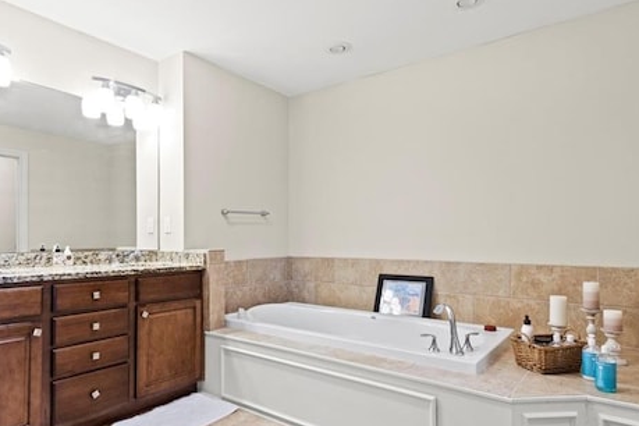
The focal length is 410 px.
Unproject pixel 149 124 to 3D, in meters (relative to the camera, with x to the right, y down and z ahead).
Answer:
(-1.29, -0.66, 3.07)

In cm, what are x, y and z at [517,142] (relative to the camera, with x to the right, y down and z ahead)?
(128, -45, 284)

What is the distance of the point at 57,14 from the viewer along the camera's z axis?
250 cm

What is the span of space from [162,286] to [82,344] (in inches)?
23.1

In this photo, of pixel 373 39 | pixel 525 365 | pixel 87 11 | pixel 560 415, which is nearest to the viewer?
pixel 560 415

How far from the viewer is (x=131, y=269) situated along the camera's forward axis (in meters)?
2.42

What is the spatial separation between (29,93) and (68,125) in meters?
0.29

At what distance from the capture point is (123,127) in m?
3.01

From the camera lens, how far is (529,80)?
2.83 metres

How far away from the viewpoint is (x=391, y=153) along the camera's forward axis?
3352 mm

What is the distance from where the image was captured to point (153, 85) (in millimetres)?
3145

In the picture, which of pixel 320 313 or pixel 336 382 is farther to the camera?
pixel 320 313

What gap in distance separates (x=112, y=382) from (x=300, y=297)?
6.04 feet

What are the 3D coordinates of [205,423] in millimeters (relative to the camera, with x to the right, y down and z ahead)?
(-684, 1259, 2315)

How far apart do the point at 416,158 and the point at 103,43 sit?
2403 millimetres

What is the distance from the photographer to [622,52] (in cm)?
256

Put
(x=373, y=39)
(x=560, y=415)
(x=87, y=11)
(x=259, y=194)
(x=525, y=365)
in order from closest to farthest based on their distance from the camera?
(x=560, y=415)
(x=525, y=365)
(x=87, y=11)
(x=373, y=39)
(x=259, y=194)

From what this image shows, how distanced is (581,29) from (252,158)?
7.83 feet

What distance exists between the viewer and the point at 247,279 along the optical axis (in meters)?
3.37

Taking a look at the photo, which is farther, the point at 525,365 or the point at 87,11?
the point at 87,11

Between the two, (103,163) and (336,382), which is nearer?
(336,382)

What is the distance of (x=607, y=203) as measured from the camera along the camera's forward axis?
2.55 meters

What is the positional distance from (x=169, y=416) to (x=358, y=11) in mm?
2703
